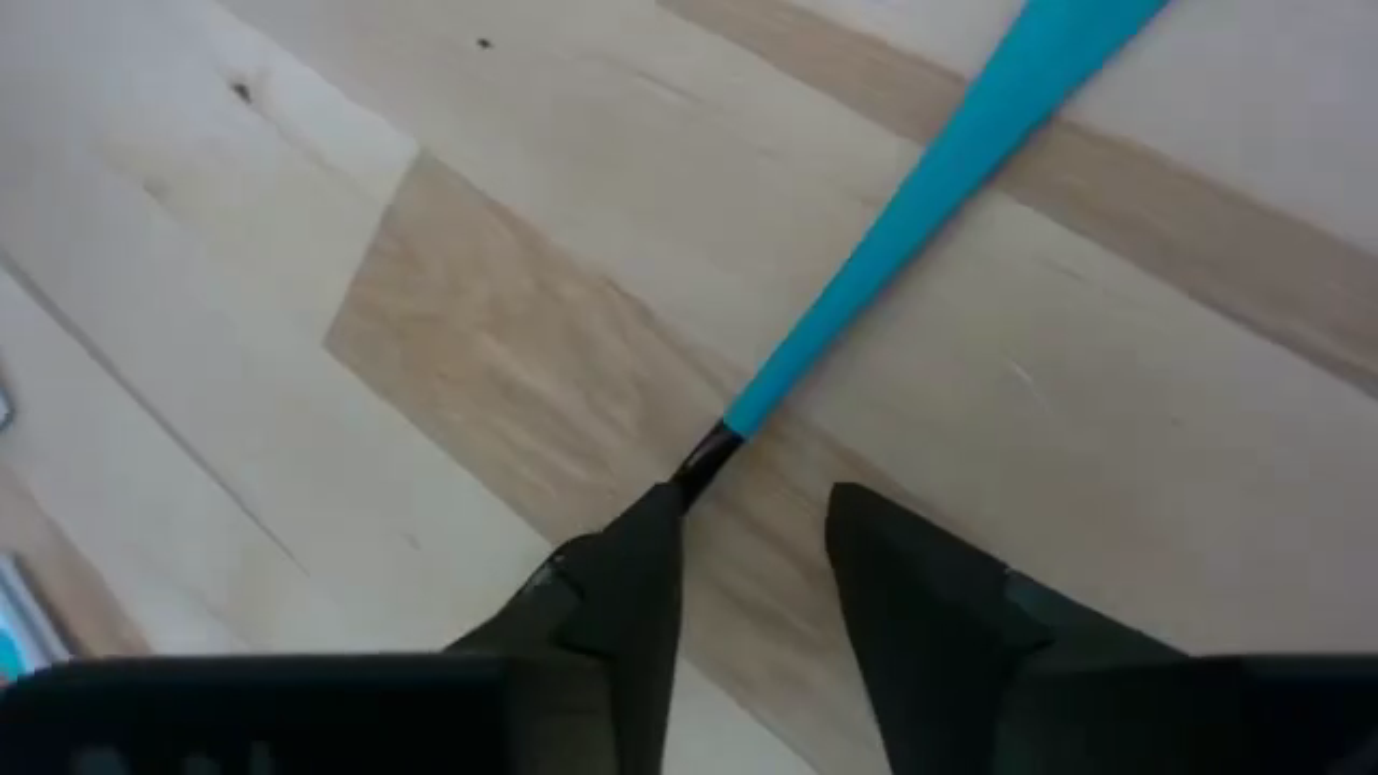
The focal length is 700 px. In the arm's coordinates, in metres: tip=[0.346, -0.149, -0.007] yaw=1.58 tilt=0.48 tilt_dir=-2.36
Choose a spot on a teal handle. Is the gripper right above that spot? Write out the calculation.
Teal handle: pixel (926, 181)
Spot straight below the gripper: (760, 515)
Error right in the image ≈ 0.025 m
Error up in the image ≈ 0.048 m
Image right, in the arm's axes = (cos(yaw), sin(yaw)) = (cos(1.58), sin(1.58)) = (-0.009, 1.000)
Image up, in the arm's axes = (-sin(yaw), cos(yaw)) = (-1.000, -0.009)
Move = error right × image right + error up × image up = 0.025 × (-0.009, 1.000) + 0.048 × (-1.000, -0.009) = (-0.048, 0.025) m
Goal = tip + move = (0.346, -0.149) + (-0.048, 0.025) = (0.298, -0.124) m
Distance to move = √((-0.048)² + 0.025²) = 0.054 m
Lined up (within 0.02 m)? 0.054 ≥ 0.02, so no
